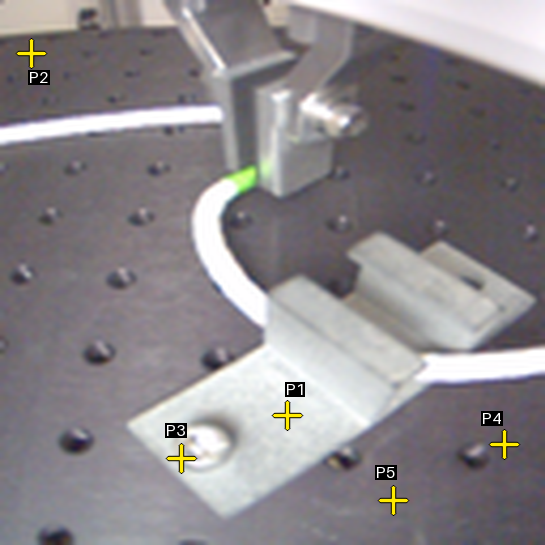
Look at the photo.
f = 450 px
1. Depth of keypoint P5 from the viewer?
Close to 9.3 centimetres.
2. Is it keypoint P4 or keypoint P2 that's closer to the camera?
keypoint P4
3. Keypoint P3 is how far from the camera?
9.2 centimetres or so.
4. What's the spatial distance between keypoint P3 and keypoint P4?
Best guess: 5.9 centimetres.
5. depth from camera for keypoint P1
Approximately 10.3 centimetres.
